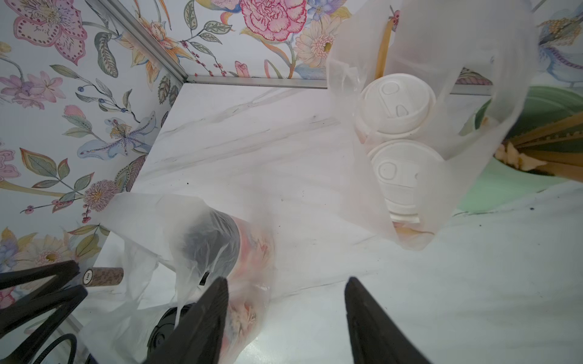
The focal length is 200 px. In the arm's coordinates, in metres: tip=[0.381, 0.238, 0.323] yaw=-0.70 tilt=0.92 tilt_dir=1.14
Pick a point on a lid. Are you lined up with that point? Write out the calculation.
Lid: pixel (397, 99)
Spot straight below the gripper: (340, 276)
Gap right in the image ≈ 0.097 m
Gap up in the image ≈ 0.180 m
Image right, in the arm's axes = (cos(yaw), sin(yaw)) = (cos(-0.70), sin(-0.70)) = (0.765, -0.644)
Image up, in the arm's axes = (-sin(yaw), cos(yaw)) = (0.644, 0.765)
Move = gap right × image right + gap up × image up = 0.097 × (0.765, -0.644) + 0.180 × (0.644, 0.765) = (0.190, 0.075) m
New position = tip + move = (0.381, 0.238) + (0.190, 0.075) = (0.571, 0.313) m
Distance to move = √(0.190² + 0.075²) = 0.204 m
Lined up (within 0.02 m)? 0.204 ≥ 0.02, so no
